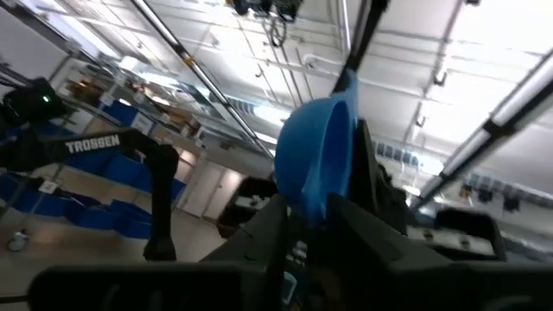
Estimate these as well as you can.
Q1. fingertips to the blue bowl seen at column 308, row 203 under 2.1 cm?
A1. Yes.

